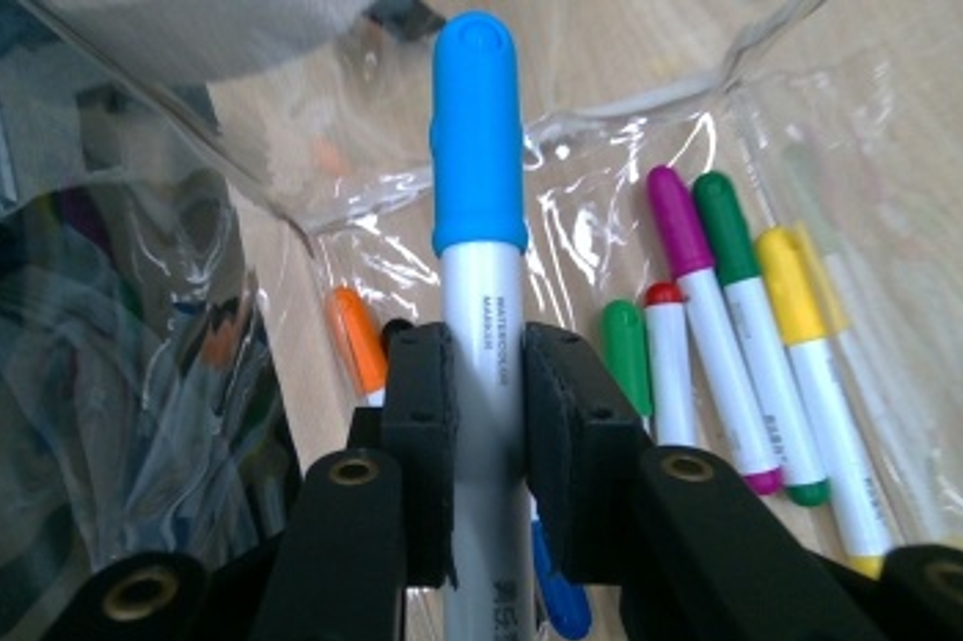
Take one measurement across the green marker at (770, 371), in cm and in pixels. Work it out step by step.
Real size ≈ 13.2 cm
Edges: (707, 175), (814, 505)
Apparent size = √((814 − 707)² + (505 − 175)²) = 347 px
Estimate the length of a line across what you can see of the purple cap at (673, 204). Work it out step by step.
Real size ≈ 4.5 cm
Edges: (661, 165), (694, 270)
Apparent size = √((694 − 661)² + (270 − 165)²) = 110 px
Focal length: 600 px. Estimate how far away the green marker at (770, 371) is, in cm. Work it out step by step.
Depth = focal length × real size / apparent size = 600 × 13.2 / 347 = 22.8 cm
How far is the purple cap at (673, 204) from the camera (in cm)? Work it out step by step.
Depth = focal length × real size / apparent size = 600 × 4.5 / 110 = 24.5 cm
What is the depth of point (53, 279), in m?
0.32
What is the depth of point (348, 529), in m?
0.06
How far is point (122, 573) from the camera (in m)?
0.06
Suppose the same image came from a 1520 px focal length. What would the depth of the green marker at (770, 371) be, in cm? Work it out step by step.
Depth = focal length × real size / apparent size = 1520 × 13.2 / 347 = 57.8 cm
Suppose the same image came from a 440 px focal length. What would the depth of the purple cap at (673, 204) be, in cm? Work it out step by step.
Depth = focal length × real size / apparent size = 440 × 4.5 / 110 = 18.0 cm
